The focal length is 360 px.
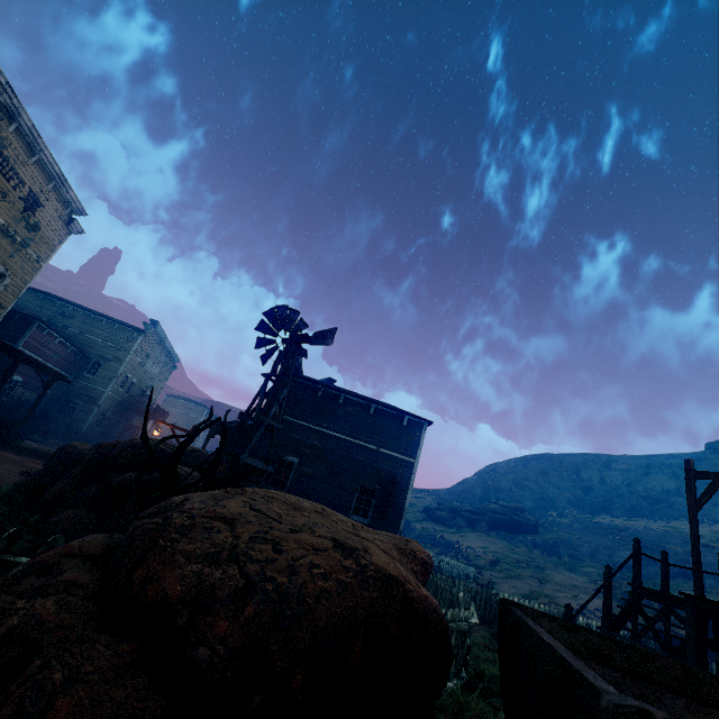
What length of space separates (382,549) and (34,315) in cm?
3280

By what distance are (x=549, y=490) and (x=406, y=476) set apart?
57980 mm

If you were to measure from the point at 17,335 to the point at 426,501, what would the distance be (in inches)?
2397

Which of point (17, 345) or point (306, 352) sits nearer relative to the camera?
point (306, 352)

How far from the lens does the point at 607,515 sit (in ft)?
177

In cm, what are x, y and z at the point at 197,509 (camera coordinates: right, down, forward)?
(-74, 68, 163)

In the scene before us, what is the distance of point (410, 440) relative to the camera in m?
18.0

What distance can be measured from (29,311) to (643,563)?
6010 cm

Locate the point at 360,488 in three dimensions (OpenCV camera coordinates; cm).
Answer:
(3, 609, 1703)

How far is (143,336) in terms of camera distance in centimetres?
3434

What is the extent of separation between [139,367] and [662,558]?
134ft

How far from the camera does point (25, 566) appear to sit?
1.52 m

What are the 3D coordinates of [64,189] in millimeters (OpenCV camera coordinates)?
(-15919, -9188, 19406)

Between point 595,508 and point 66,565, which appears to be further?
point 595,508

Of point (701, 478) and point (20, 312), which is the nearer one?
point (701, 478)

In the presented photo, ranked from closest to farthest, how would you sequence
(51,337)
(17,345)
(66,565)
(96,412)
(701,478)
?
(66,565), (701,478), (17,345), (51,337), (96,412)

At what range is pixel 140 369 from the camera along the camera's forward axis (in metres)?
37.0

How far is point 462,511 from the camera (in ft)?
172

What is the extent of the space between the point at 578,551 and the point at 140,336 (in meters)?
53.4

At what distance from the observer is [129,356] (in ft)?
109

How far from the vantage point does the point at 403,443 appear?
17.9 metres

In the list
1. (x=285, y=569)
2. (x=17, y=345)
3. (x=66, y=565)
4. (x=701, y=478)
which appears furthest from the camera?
(x=17, y=345)

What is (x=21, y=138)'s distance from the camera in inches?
640
